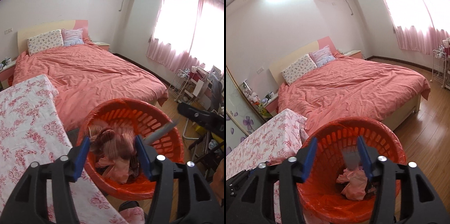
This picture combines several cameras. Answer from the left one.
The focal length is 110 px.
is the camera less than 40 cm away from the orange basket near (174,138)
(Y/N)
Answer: Y.
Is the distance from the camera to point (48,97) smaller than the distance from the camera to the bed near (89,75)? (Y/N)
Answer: Y.
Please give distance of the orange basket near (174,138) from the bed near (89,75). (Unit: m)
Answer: Roughly 0.821 m.
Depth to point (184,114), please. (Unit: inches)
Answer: Roughly 5.0 in.
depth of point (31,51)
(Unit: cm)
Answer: Roughly 114.3 cm.
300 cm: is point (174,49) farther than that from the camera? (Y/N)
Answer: N.
